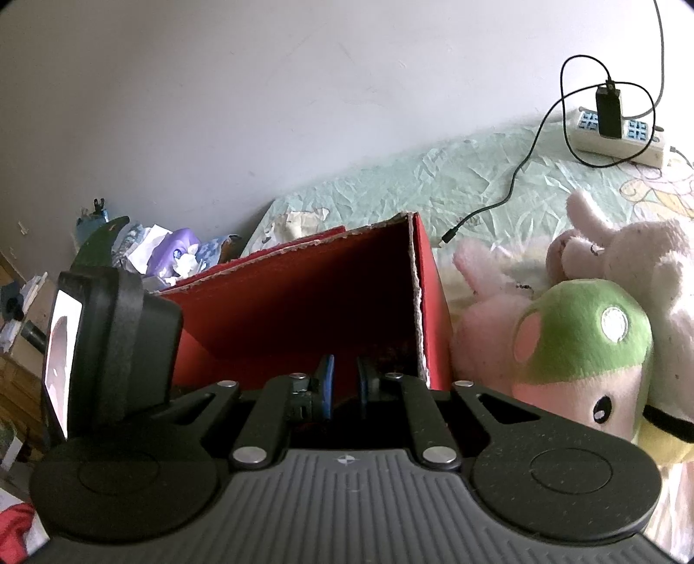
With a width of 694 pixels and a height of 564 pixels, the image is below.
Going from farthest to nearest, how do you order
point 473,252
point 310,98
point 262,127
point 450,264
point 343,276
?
point 262,127 → point 310,98 → point 450,264 → point 343,276 → point 473,252

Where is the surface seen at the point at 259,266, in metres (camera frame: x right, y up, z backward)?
(-0.071, 0.012, -0.253)

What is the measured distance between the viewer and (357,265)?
0.787 feet

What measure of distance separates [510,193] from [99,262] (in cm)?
81.4

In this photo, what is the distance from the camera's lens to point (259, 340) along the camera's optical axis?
333mm

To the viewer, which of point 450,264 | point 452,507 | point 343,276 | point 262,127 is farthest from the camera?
point 262,127

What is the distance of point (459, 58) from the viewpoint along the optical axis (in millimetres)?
411

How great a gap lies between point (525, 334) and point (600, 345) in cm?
4.0

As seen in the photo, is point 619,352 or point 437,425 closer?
point 437,425

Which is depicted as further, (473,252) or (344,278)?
(344,278)

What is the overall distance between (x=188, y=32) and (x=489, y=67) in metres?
0.550

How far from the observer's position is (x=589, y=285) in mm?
114

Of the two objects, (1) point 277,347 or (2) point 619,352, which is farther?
(1) point 277,347

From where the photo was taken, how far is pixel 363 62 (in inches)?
17.68

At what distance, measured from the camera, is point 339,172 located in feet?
2.017

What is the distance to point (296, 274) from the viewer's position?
25.5 cm

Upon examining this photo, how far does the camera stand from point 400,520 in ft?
0.131

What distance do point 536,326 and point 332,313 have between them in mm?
187

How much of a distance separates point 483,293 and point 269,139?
0.539 m

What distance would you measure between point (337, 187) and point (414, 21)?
13.09 inches

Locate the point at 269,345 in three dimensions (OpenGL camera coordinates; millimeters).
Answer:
(-84, -70, -337)

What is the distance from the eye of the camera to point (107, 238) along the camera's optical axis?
61.7 centimetres

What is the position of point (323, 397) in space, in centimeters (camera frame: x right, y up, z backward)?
(-0.7, -3.5, -9.4)
